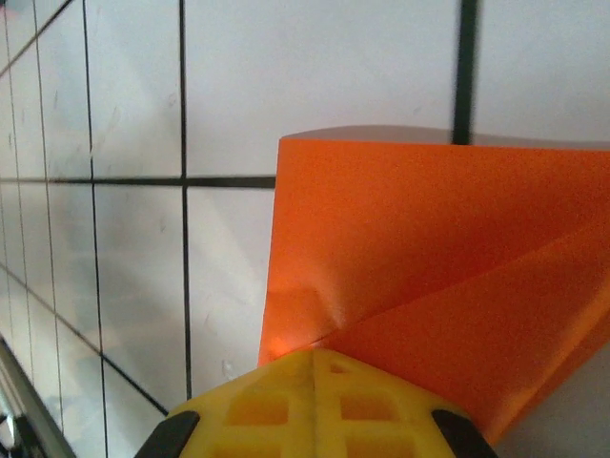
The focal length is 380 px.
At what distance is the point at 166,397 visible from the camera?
0.162 meters

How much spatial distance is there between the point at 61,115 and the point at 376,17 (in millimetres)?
233

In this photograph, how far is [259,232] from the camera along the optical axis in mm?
110

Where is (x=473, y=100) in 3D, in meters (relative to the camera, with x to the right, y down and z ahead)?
(0.030, -0.024, 0.067)

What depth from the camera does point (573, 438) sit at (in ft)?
0.197

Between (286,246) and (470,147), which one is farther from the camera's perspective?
(286,246)

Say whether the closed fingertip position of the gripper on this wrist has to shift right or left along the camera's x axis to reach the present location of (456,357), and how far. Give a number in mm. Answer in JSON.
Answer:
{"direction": "right", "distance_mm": 26}

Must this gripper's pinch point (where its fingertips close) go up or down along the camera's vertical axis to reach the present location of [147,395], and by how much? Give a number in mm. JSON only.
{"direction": "down", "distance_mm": 42}

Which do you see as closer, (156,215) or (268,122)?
(268,122)

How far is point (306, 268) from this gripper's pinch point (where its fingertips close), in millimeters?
26

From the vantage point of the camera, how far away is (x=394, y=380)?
74 millimetres

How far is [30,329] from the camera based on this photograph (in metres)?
0.356

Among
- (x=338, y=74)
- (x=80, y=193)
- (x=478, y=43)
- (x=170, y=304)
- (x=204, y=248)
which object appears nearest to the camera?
(x=478, y=43)

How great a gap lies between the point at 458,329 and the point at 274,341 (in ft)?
0.177

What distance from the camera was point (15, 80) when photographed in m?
0.318

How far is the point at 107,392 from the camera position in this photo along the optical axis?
217 millimetres

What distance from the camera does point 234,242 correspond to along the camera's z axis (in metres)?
0.119

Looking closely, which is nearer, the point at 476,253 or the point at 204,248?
the point at 476,253

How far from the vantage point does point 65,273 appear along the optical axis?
0.844 ft

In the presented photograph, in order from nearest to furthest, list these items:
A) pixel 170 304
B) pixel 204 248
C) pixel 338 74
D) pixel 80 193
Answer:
1. pixel 338 74
2. pixel 204 248
3. pixel 170 304
4. pixel 80 193

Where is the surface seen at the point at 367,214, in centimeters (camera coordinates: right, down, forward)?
(1.3, -0.4, 8.1)

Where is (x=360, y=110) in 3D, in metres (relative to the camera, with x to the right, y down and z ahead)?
(0.012, -0.027, 0.083)

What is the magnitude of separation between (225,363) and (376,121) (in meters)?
0.093

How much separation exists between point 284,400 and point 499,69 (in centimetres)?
7.0

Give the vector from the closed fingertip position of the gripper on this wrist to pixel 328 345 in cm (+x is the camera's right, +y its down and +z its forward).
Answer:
(0.4, -0.7, -0.2)

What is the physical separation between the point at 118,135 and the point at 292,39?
11.7cm

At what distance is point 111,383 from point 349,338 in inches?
7.11
